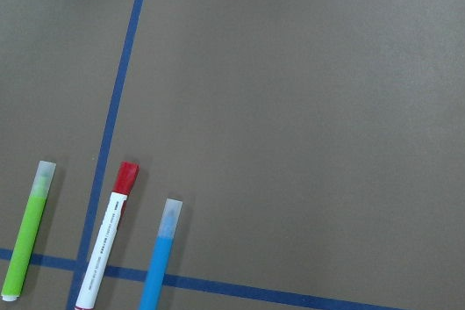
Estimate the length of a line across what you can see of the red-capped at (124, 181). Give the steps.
Real size ≈ 3.0 cm
Opposite edges: (121, 193), (131, 163)
Apparent size = √((131 - 121)² + (193 - 163)²) = 32 px
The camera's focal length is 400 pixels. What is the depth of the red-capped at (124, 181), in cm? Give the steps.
Depth = focal length × real size / apparent size = 400 × 3.0 / 32 = 37.5 cm
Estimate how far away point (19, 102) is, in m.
0.44
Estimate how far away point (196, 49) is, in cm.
42.9
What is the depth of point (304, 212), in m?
0.37
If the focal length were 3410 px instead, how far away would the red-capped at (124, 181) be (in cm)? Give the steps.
Depth = focal length × real size / apparent size = 3410 × 3.0 / 32 = 319.7 cm
